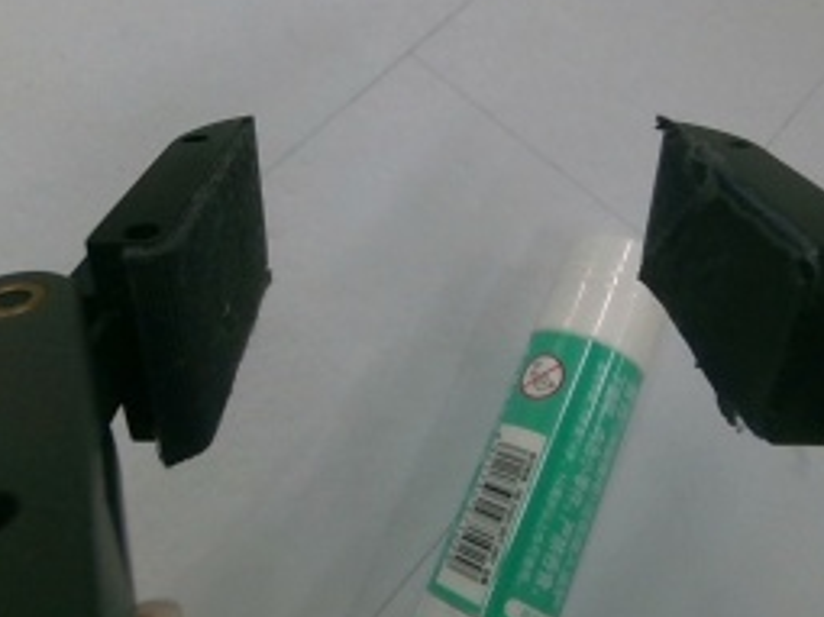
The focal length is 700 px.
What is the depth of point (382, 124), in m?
0.191
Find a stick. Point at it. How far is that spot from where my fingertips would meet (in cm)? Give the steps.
Where the fingertips would meet: at (441, 208), depth ≈ 10.8 cm
Stick: at (550, 440), depth ≈ 13.5 cm
Forward = object depth − fingertip depth = 13.5 − 10.8 = 2.7 cm
Right of the fingertips ≈ 2.2 cm
Down from the fingertips ≈ 4.3 cm
Distance = √(forward² + right² + down²) = √(2.7² + 2.2² + 4.3²) = 5.5 cm
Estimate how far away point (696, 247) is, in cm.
9.7
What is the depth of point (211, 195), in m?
0.088
